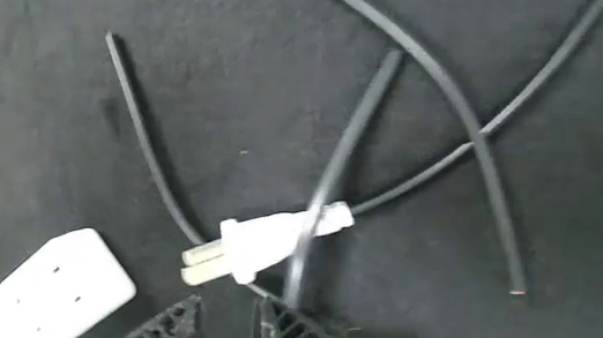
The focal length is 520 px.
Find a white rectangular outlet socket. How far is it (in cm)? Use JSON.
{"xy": [72, 284], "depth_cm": 17.4}
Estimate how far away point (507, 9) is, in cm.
14.3
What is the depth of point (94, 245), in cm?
18.1
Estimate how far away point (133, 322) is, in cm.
19.5
